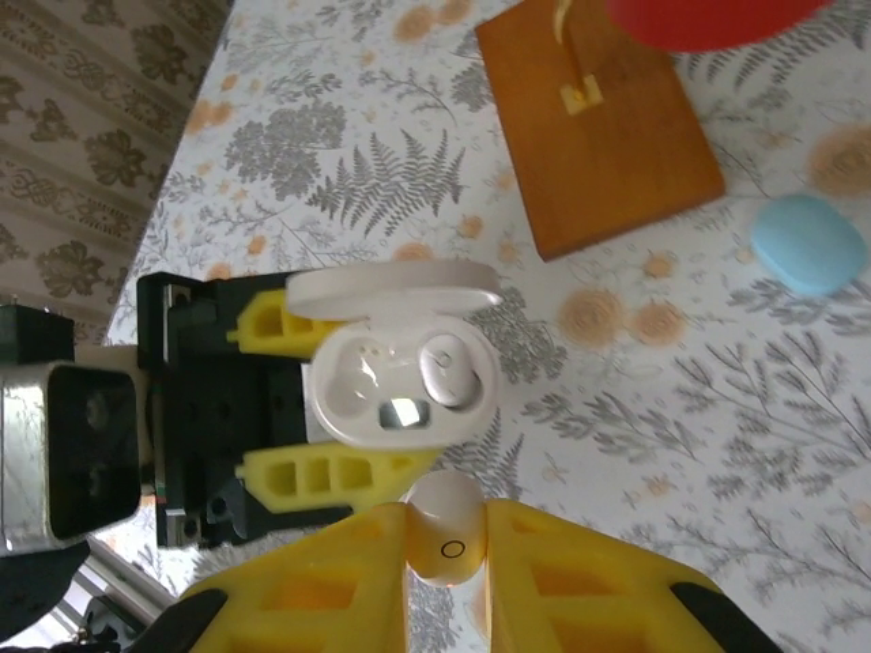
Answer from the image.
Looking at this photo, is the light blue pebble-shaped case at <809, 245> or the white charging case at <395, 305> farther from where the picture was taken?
Looks like the light blue pebble-shaped case.

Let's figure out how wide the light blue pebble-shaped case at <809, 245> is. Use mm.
Roughly 58mm.

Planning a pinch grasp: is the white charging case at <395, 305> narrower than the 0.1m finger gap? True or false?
True

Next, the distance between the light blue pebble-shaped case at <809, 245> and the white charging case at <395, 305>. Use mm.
Somewhere around 250mm.

